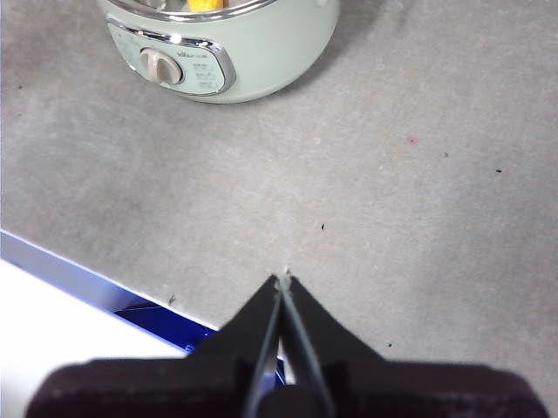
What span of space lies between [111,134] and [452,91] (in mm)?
376

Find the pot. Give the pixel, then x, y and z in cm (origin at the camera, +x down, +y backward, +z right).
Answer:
(227, 44), at (-13.9, -33.7, -4.9)

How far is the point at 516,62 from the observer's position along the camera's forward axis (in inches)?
17.04

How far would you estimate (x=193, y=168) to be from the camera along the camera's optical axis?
1.377 feet

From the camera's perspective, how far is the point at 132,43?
35.0 cm

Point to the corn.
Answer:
(207,6)

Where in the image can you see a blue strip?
(105, 288)

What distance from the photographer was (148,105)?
17.53 inches

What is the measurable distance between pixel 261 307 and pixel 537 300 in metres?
0.354

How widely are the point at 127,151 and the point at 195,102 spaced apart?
9.2 centimetres

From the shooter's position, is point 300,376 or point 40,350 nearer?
point 300,376

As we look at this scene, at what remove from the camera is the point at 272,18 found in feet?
1.091

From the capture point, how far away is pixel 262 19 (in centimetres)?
32.8

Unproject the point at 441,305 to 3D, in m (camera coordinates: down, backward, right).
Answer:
(0.090, -0.364, 0.143)

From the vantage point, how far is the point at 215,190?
1.349 ft

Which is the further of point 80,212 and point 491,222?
point 80,212

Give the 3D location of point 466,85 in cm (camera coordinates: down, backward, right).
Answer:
(-13.2, -42.8, 19.5)

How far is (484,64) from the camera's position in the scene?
435mm

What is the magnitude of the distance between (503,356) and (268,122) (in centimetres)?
31.9

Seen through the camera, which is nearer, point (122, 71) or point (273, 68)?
point (273, 68)
